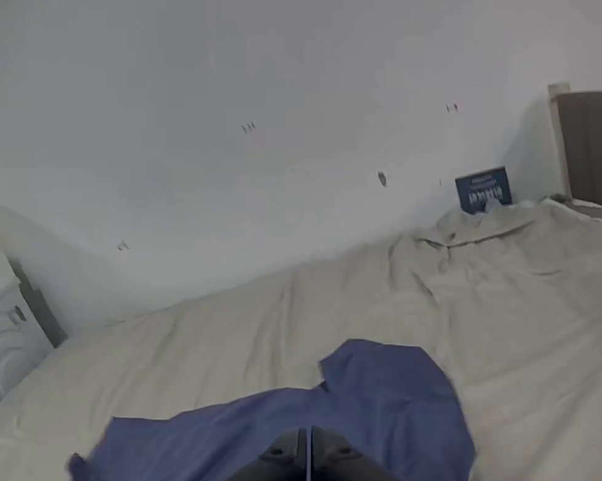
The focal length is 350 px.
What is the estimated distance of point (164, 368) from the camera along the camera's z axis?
73.2 centimetres

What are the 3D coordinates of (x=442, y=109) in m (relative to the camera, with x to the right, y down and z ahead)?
(0.422, -0.408, 0.974)

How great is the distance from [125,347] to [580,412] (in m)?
1.083

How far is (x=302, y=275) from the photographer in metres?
0.998

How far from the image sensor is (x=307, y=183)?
109.8 centimetres

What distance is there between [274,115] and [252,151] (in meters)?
0.131

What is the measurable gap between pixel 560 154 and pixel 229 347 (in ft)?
3.587

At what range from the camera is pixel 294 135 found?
106.0 cm

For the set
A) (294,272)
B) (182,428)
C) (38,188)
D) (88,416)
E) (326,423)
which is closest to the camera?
(326,423)

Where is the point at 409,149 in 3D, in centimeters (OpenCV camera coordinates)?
(32.9, -28.4, 102.5)

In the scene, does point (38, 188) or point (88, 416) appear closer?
point (88, 416)

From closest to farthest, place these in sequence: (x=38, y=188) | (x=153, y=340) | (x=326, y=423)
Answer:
(x=326, y=423) < (x=153, y=340) < (x=38, y=188)

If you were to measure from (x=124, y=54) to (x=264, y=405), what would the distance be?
3.939 ft

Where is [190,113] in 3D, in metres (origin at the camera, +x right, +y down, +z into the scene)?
(-0.358, -0.422, 1.075)

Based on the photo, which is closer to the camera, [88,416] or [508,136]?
[88,416]

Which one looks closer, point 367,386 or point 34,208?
point 367,386

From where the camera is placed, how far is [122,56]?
1.033 meters

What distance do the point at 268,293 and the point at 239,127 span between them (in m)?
0.530

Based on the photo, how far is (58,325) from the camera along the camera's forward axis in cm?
145.3

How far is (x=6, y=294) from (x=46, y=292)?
0.760 ft

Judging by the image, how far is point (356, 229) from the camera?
3.670 feet

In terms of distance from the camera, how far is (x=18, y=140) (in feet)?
3.854

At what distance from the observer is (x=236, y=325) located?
826mm
